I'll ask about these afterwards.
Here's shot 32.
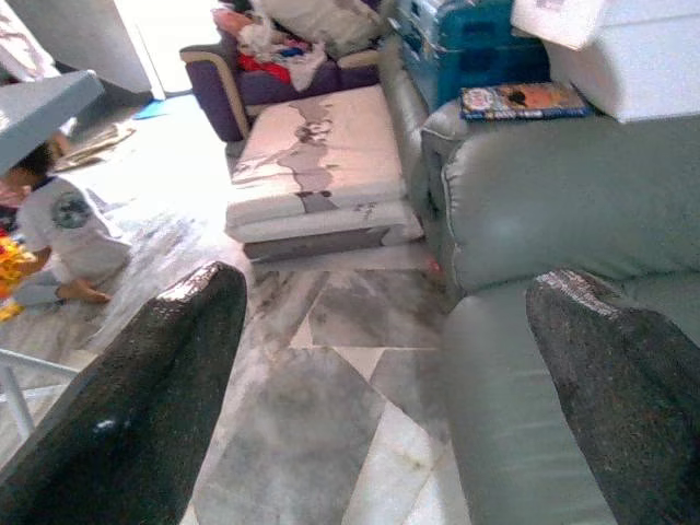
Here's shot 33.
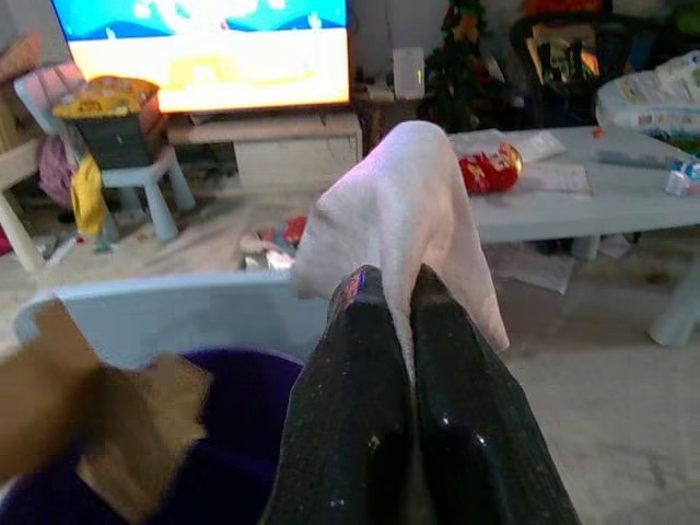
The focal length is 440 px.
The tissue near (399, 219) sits 8.3cm from the camera.
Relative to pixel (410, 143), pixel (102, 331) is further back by 36.4cm.
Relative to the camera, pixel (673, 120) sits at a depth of 133.8cm.
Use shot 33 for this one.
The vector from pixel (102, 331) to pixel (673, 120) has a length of 158.3cm.
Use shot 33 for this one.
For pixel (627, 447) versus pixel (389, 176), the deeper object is pixel (627, 447).
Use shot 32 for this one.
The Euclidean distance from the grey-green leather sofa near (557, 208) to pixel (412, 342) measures 61.0cm.
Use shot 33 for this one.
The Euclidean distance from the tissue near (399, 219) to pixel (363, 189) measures 2.0cm.
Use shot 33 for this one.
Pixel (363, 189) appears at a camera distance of 10.1cm.
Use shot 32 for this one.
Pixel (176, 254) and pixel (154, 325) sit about 162.4cm from each other.
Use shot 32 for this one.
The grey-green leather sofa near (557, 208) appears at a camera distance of 59.7cm.
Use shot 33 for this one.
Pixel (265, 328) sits 47.5cm from the camera.
